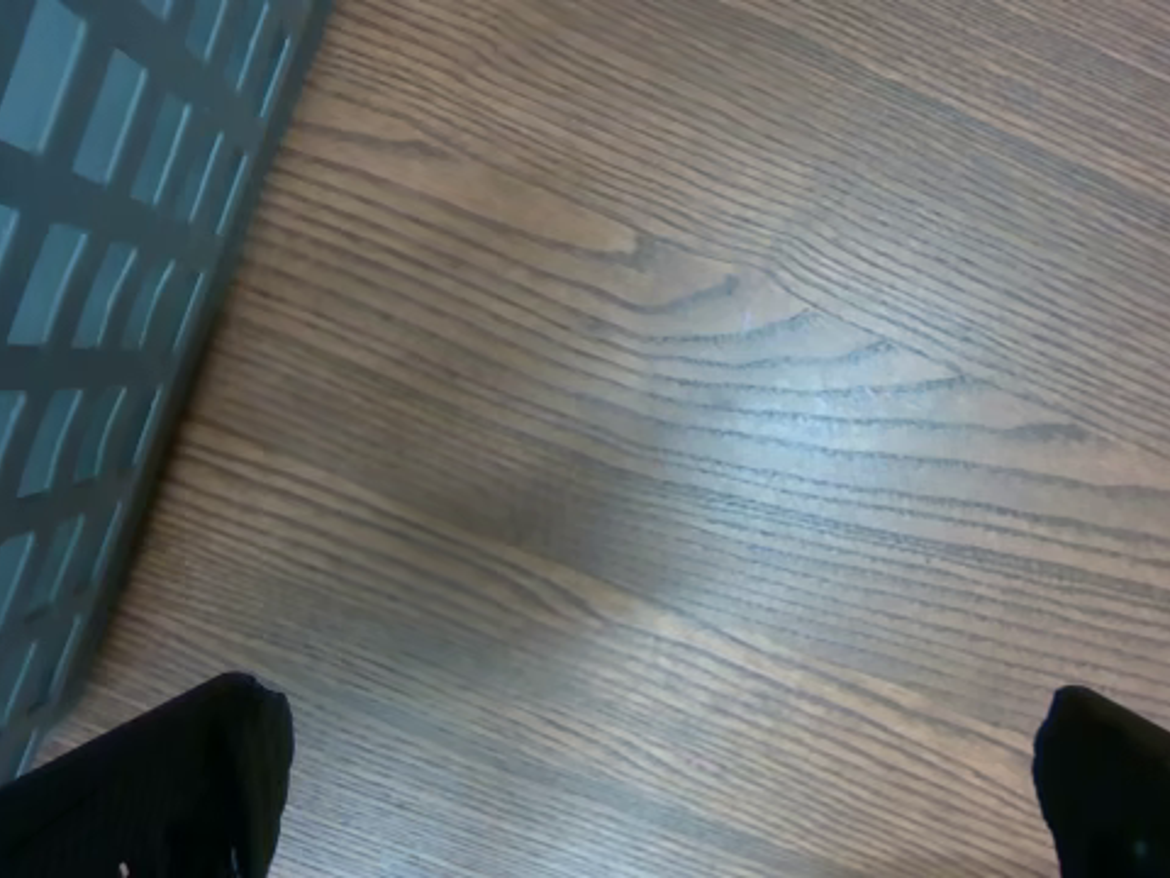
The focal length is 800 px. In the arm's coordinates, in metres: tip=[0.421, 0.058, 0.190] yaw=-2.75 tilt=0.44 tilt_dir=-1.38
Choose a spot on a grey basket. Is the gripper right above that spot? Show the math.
Grey basket: pixel (20, 367)
Spot straight below the gripper: (604, 518)
Error right in the picture ≈ -0.123 m
Error up in the picture ≈ 0.045 m
Picture right, in the arm's axes = (cos(yaw), sin(yaw)) = (cos(-2.75), sin(-2.75)) = (-0.924, -0.382)
Picture up, in the arm's axes = (-sin(yaw), cos(yaw)) = (0.382, -0.924)
Move = error right * picture right + error up * picture up = -0.123 * (-0.924, -0.382) + 0.045 * (0.382, -0.924) = (0.131, 0.005) m
Goal = tip + move = (0.421, 0.058) + (0.131, 0.005) = (0.552, 0.063) m
Length of the move = sqrt(0.131^2 + 0.005^2) = 0.131 m
Lined up (within 0.02 m)? 0.131 >= 0.02, so no
